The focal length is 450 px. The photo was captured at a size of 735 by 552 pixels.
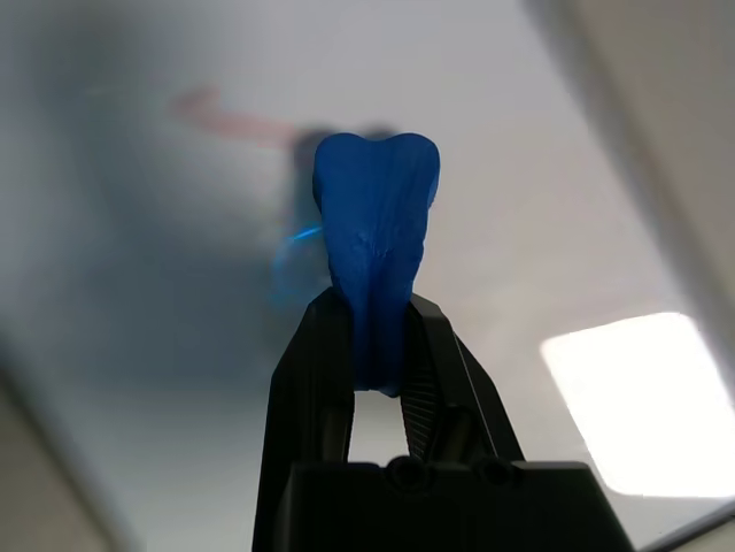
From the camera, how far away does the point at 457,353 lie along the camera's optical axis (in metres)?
0.10

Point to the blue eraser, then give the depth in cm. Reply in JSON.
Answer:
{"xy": [376, 259], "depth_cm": 11.9}

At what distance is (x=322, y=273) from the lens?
15.8 centimetres

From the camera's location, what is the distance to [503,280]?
0.545ft

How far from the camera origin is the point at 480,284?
0.17 meters

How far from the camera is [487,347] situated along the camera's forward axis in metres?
0.17

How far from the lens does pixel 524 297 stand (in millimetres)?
168

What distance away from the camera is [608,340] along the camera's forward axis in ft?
0.57

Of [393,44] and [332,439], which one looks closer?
[332,439]

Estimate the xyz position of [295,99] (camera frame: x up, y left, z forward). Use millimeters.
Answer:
(59, 22, 151)

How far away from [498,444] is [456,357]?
0.074ft

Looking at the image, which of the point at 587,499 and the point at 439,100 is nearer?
the point at 587,499

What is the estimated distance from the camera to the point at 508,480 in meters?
0.06

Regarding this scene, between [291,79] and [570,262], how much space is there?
120 mm

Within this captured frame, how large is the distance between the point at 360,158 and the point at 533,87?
0.08 meters

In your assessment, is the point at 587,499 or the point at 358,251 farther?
the point at 358,251

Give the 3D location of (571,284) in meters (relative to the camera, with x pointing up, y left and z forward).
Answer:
(-0.003, -0.079, 0.170)

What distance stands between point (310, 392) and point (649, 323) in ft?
0.50
